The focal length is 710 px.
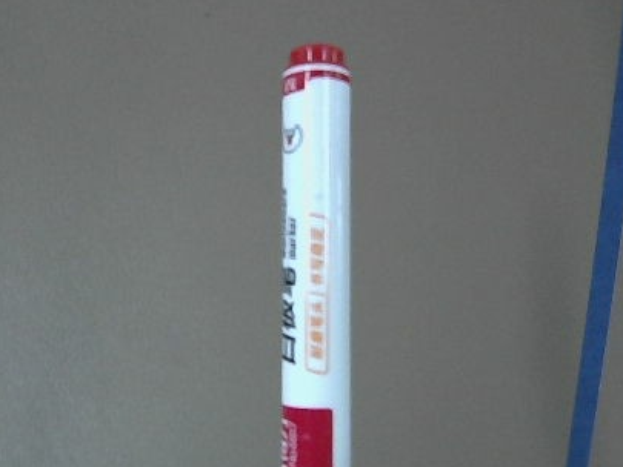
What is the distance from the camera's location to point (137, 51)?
1.009 feet

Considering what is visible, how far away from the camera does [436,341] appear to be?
0.341 meters

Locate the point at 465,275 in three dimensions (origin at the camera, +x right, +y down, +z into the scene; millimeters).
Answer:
(70, 19, 330)

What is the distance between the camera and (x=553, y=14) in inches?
11.56

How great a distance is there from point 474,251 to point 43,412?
0.234 meters

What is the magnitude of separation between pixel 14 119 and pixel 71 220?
5.3cm

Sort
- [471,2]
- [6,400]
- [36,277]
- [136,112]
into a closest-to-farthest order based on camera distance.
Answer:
1. [471,2]
2. [136,112]
3. [36,277]
4. [6,400]

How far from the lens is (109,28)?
305 mm

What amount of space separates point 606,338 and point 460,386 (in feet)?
0.227

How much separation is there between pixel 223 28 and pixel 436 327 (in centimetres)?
16.7

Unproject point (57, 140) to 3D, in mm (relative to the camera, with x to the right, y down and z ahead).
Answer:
(-117, -43, 322)

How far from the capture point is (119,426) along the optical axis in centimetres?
36.7

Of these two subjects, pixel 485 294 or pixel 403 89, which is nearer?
pixel 403 89

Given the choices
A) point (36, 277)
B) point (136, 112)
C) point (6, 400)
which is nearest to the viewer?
point (136, 112)

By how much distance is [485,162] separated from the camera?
1.029ft

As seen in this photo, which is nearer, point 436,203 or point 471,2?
point 471,2

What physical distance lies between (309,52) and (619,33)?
0.207 meters

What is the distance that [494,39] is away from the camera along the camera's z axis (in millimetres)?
298

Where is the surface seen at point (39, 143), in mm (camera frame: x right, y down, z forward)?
(-126, -42, 323)

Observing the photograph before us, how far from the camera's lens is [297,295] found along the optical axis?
5.32 inches

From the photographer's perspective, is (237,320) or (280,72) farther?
(237,320)

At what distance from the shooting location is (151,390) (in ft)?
1.180

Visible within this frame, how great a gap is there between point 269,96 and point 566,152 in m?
0.129
